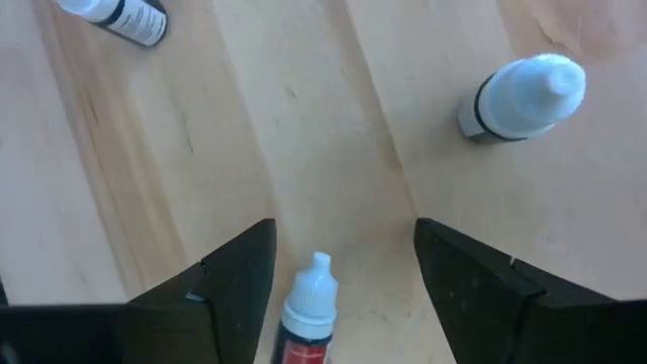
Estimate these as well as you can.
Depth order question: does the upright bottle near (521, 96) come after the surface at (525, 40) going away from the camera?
no
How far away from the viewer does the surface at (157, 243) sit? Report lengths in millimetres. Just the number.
132
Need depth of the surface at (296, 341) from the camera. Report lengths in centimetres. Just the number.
10.1
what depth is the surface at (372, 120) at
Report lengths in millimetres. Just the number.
112
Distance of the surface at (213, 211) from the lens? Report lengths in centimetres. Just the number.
12.6
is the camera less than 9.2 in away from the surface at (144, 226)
yes
